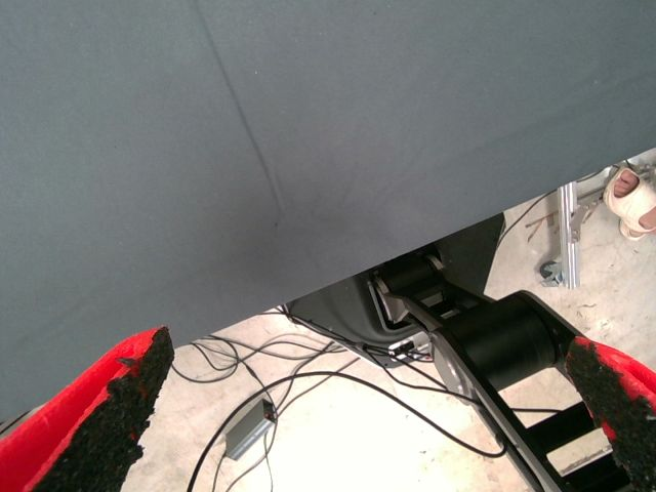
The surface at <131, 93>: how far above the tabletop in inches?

Roughly 0.0 inches

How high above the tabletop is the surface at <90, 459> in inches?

Roughly 9.0 inches

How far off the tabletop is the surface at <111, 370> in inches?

Roughly 8.4 inches

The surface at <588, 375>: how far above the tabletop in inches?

Roughly 9.0 inches

